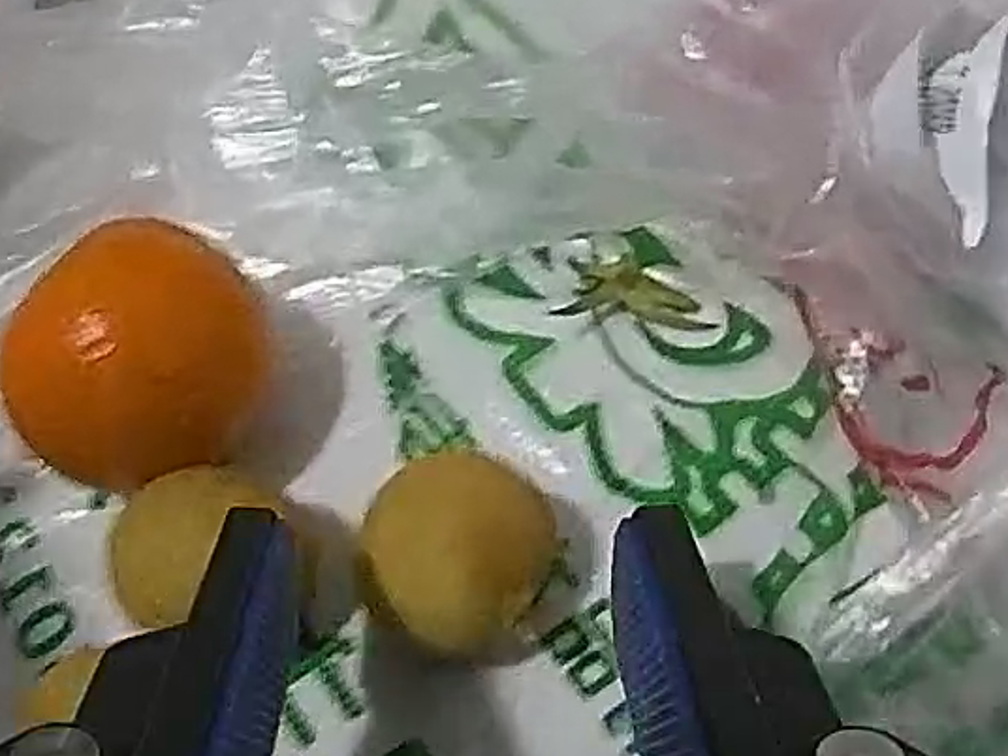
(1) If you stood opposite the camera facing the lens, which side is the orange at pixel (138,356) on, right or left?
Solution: Right.
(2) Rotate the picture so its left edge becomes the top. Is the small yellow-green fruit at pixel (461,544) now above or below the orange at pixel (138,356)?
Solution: Below.
